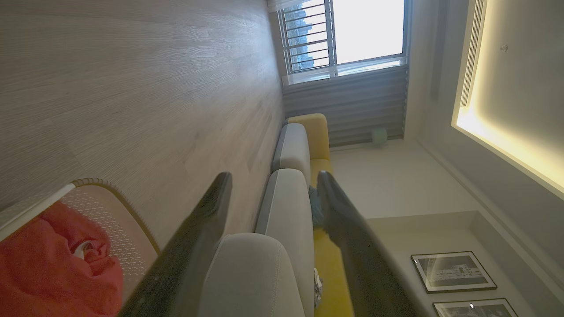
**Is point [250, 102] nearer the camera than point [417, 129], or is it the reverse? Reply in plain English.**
point [250, 102]

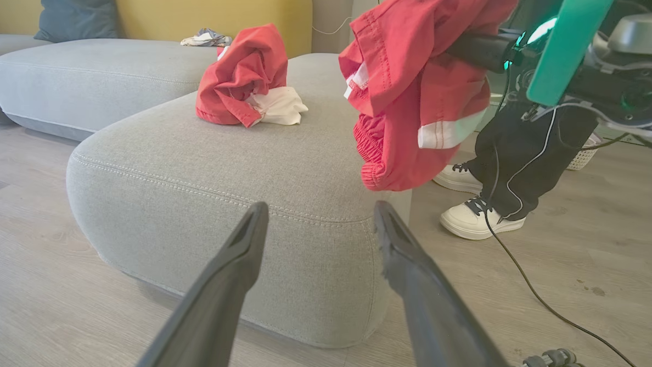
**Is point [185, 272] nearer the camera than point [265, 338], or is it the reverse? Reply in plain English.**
point [185, 272]

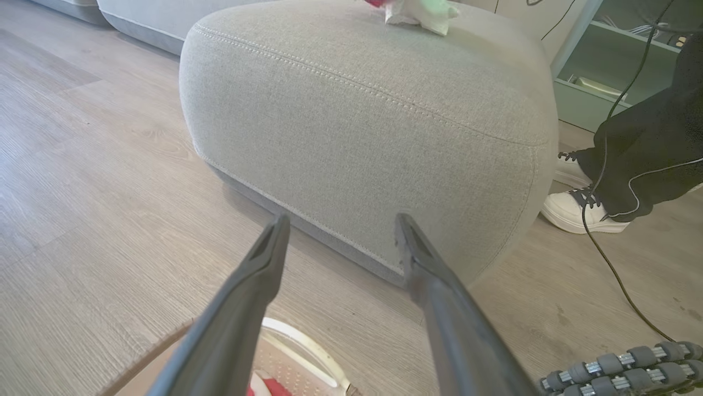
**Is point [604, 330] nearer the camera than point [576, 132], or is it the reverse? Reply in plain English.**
point [604, 330]

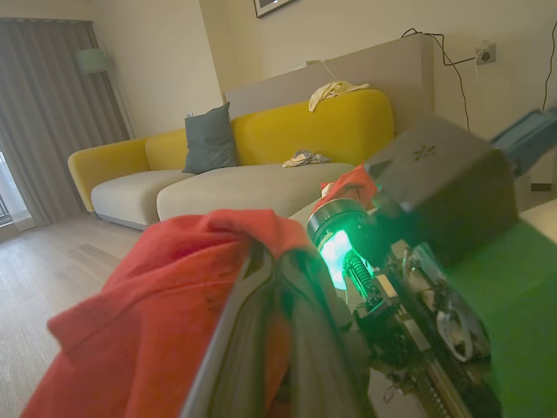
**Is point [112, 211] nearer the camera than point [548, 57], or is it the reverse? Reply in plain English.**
point [548, 57]

